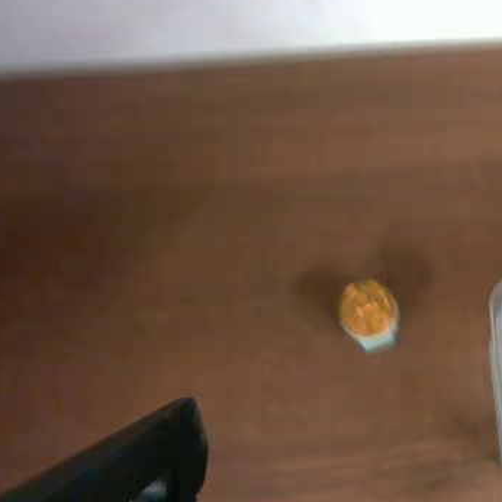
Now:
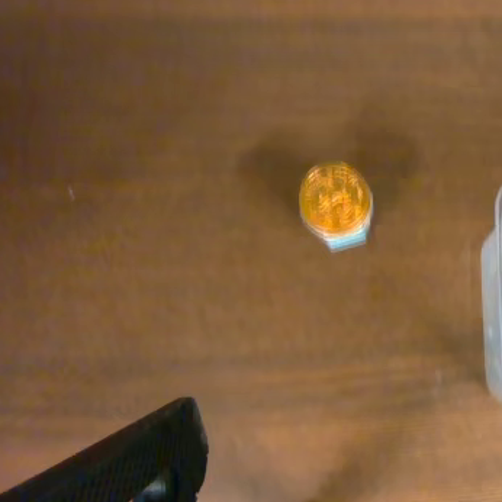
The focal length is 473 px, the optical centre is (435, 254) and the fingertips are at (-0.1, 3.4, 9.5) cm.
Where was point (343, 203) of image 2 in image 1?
[374, 312]
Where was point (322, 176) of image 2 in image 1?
[356, 291]
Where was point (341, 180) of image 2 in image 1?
[372, 293]
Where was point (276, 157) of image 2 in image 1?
[320, 279]
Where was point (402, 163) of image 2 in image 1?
[421, 277]
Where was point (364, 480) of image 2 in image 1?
out of view
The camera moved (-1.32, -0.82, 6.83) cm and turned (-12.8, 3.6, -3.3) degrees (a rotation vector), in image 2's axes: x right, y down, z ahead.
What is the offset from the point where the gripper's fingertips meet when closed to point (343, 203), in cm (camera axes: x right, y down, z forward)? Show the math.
Same point in image 1: (374, 312)
Lens distortion: small
Without the rotation = (374, 312) rotated by (12.8, -3.6, 3.3) degrees = (343, 201)
Parallax in y = 201 - 203 = -2 px, too small to triangulate
Estimated depth ~ 26.2 cm
Right of the camera = (x - centre x) * depth / focal length = (343 - 435) * 26.2 / 473 = -5.1 cm
Down from the camera = (y - centre y) * depth / focal length = (203 - 254) * 26.2 / 473 = -2.8 cm
Offset = (right, down, depth) - fingertips = (-5.1, -2.8, 26.2) - (-0.1, 3.4, 9.5) = (-5.0, -6.2, 16.7) cm
Between the fingers? no
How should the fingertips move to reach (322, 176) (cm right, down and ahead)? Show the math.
Same point in image 1: (356, 291)
Lens distortion: small
Without the rotation = (356, 291) rotated by (12.8, -3.6, 3.3) degrees = (325, 179)
Parallax in x = 325 - 322 = 3 px, too small to triangulate
Estimated depth ~ 26.2 cm
Right of the camera = (x - centre x) * depth / focal length = (322 - 435) * 26.2 / 473 = -6.3 cm
Down from the camera = (y - centre y) * depth / focal length = (176 - 254) * 26.2 / 473 = -4.3 cm
Offset = (right, down, depth) - fingertips = (-6.3, -4.3, 26.2) - (-0.1, 3.4, 9.5) = (-6.2, -7.7, 16.7) cm
Between the fingers? no
